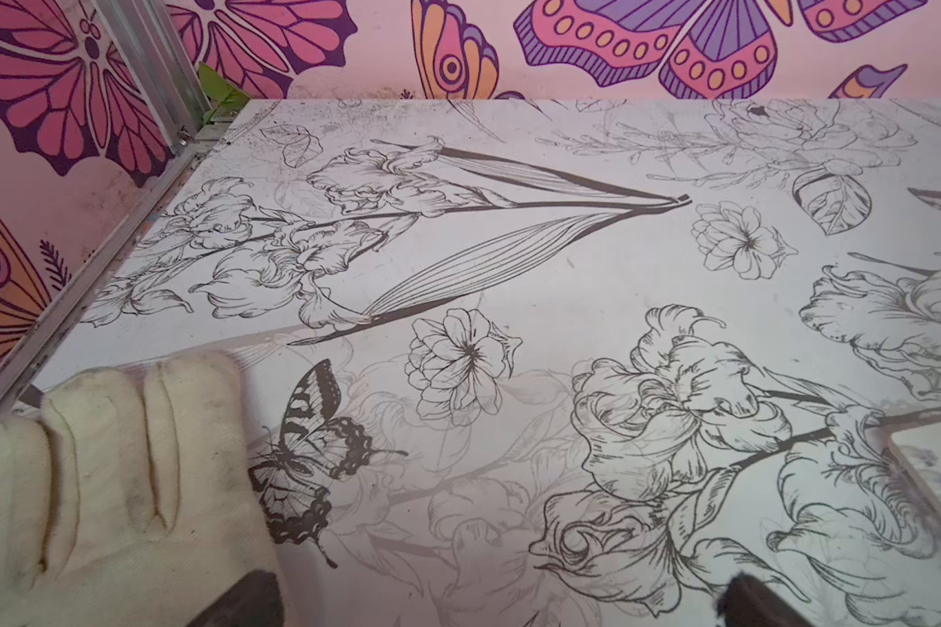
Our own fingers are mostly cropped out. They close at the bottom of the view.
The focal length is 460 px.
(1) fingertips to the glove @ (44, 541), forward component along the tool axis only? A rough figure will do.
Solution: Around 2 inches
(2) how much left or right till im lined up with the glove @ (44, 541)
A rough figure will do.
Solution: 6 inches left
